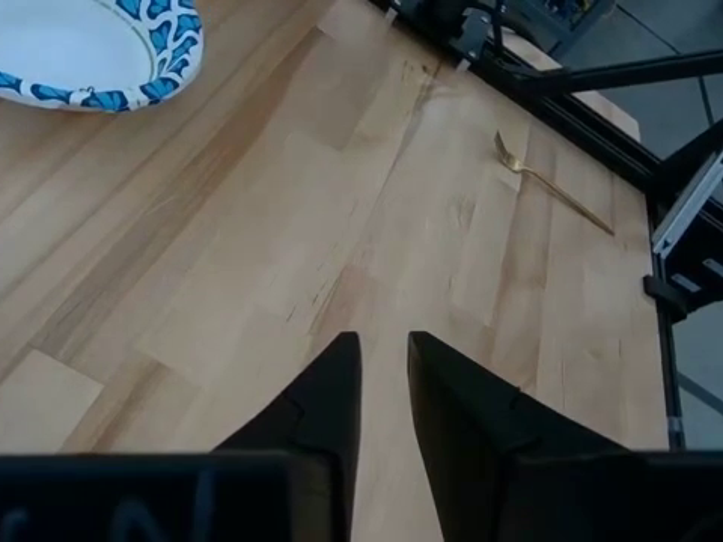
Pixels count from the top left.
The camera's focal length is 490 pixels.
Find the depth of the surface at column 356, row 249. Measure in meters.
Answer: Around 0.390 meters.
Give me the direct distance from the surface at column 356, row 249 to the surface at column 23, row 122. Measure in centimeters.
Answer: It's about 24.6 centimeters.
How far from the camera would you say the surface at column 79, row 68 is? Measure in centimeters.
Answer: Roughly 35.3 centimeters.
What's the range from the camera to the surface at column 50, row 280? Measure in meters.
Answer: Looks like 0.272 meters.
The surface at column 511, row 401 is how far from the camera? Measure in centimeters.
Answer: Maybe 7.4 centimeters.
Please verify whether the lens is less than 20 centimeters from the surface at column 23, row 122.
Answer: No
